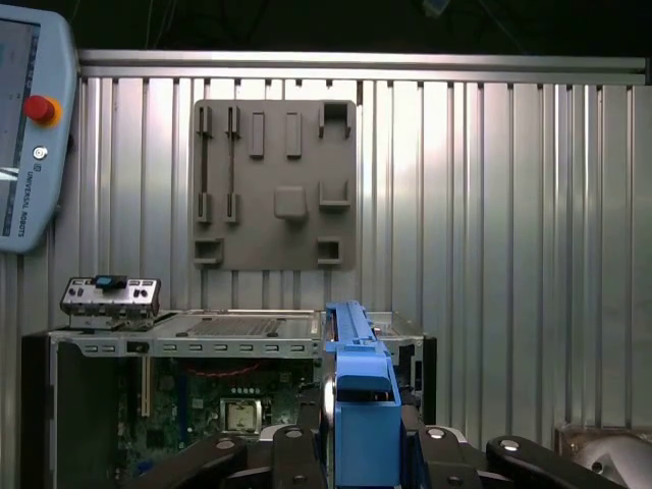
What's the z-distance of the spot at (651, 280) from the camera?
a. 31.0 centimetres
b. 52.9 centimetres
b. 52.9 centimetres
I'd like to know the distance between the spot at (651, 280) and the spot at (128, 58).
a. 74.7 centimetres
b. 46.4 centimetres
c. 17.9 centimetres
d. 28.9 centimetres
a. 74.7 centimetres
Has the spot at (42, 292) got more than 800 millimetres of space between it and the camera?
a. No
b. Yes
a. No
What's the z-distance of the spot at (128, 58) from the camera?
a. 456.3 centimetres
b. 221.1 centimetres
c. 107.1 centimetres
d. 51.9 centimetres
d. 51.9 centimetres
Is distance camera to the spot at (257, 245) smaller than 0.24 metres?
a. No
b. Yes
a. No
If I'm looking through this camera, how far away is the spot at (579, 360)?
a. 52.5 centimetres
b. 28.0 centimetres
a. 52.5 centimetres
